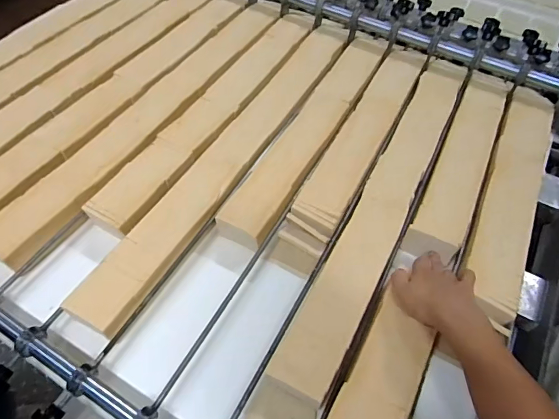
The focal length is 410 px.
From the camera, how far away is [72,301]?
0.55m

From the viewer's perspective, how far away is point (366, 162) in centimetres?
69.1

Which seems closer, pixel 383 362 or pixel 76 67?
pixel 383 362

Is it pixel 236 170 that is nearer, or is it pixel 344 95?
pixel 236 170

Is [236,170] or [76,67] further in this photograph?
[76,67]

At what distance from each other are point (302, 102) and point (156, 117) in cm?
27.5

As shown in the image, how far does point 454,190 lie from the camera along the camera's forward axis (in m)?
0.67

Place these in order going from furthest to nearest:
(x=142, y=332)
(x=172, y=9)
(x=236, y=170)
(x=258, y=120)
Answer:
(x=172, y=9), (x=258, y=120), (x=236, y=170), (x=142, y=332)

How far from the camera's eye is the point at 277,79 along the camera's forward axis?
32.36 inches

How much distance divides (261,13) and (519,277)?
75.8cm

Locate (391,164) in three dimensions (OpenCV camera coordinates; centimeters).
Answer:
(18.9, -7.5, 69.1)

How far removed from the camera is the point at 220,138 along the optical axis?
73.4 cm

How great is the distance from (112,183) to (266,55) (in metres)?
0.42

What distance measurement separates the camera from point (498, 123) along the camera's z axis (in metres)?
0.76

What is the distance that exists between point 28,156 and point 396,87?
68.3cm

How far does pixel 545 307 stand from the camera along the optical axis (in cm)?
61.1

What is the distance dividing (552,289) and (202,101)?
0.67 meters

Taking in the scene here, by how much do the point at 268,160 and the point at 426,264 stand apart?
1.001ft

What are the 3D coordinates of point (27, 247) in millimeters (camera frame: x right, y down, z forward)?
(-366, 56, 598)

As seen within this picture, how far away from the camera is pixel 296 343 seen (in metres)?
0.52

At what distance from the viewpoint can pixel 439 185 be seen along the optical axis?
678 millimetres

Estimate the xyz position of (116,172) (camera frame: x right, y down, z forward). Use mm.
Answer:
(-272, -62, 686)

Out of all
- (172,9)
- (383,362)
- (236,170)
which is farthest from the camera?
(172,9)
